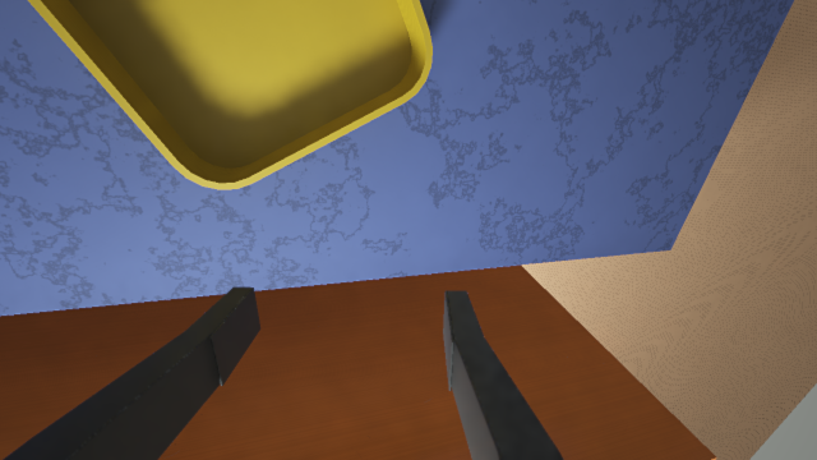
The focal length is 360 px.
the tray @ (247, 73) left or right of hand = left
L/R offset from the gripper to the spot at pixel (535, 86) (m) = 0.145 right
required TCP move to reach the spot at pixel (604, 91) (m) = 0.230 right, then 0.077 up, then 0.322 forward
